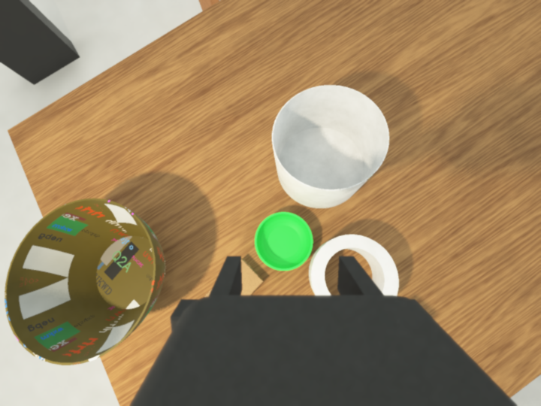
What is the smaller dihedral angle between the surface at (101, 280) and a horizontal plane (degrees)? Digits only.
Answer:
0
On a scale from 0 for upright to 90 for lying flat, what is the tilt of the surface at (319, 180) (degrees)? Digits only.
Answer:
90
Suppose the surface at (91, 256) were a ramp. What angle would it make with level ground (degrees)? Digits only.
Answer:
61
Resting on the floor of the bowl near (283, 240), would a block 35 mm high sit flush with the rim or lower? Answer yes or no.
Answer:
no
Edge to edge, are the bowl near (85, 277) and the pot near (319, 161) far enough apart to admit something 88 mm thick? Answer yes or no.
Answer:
yes
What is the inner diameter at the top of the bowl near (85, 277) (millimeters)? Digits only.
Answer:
189
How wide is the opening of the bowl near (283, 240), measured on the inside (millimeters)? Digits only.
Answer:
80
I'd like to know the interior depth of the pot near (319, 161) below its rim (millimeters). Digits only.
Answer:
103
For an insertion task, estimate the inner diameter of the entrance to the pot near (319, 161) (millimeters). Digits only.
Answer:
139
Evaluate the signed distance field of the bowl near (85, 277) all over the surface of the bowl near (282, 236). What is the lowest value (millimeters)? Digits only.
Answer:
126
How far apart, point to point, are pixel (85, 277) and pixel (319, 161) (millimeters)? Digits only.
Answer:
414
